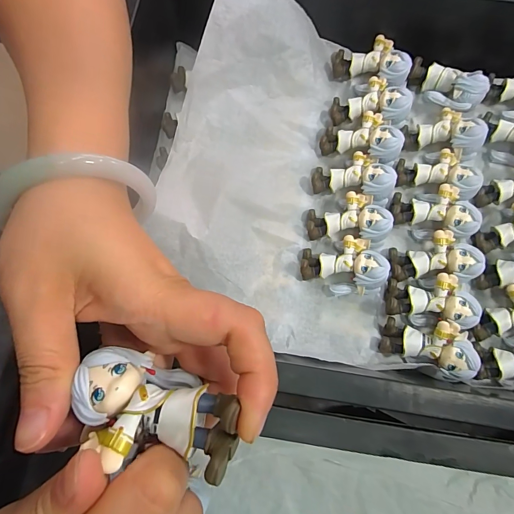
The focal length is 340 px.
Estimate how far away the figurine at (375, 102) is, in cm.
28.1
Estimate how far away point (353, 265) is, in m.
0.240
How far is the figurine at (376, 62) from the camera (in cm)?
29.1
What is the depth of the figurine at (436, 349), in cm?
23.8
